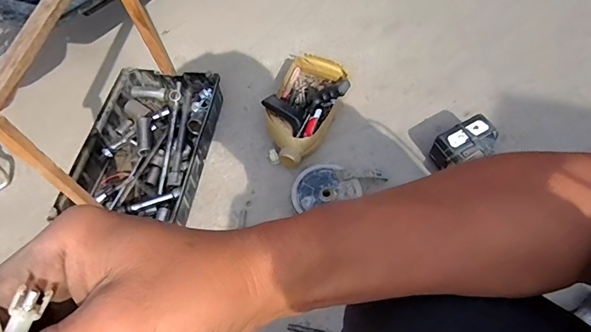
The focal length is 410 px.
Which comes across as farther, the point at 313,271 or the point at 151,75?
the point at 151,75

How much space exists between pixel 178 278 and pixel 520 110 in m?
0.913

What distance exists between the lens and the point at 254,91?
0.928 meters

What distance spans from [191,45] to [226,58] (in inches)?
3.94

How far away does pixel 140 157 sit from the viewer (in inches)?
32.05

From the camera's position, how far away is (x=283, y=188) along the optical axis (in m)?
0.800

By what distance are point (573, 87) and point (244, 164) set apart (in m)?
0.761

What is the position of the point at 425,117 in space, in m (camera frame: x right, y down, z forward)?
(0.282, -0.105, 0.883)

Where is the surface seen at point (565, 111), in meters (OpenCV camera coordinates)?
(0.623, -0.126, 0.936)

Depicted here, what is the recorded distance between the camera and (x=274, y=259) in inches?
7.31

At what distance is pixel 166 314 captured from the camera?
0.154 m

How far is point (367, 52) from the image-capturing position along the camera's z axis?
993 mm

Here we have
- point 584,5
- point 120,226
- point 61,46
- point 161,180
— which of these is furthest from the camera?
point 61,46

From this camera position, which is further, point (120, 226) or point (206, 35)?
point (206, 35)

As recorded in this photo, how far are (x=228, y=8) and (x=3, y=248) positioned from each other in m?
0.753

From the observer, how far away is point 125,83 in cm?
87.8

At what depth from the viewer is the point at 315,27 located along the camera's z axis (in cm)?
103.8

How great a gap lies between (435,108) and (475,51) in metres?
0.223

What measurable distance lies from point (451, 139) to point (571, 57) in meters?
0.420

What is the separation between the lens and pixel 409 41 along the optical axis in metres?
1.006

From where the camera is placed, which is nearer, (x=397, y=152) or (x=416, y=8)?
(x=397, y=152)

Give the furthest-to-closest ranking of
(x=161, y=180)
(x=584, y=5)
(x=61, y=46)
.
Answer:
(x=61, y=46), (x=584, y=5), (x=161, y=180)

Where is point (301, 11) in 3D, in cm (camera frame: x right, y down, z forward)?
(1.7, -40.8, 107.2)
